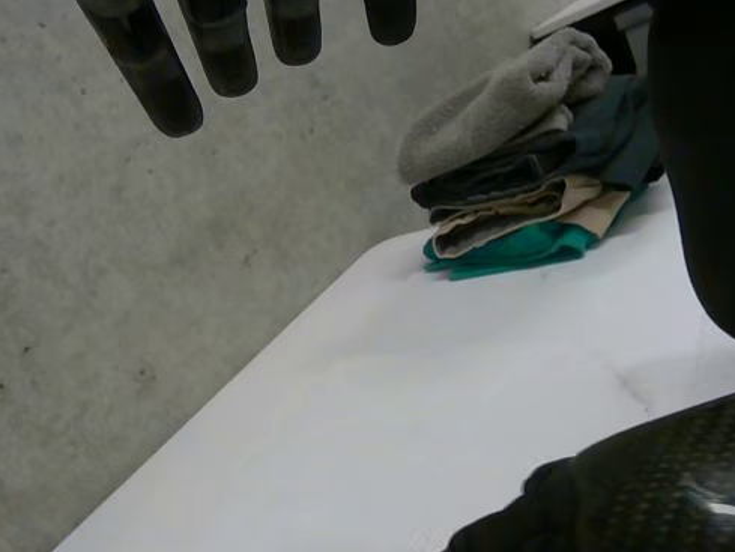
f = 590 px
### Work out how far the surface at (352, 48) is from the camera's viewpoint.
103.3 centimetres.

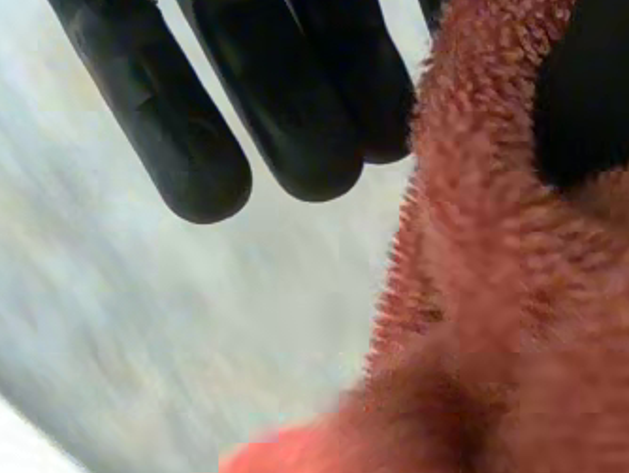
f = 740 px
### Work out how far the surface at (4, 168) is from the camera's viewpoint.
46.8 centimetres.

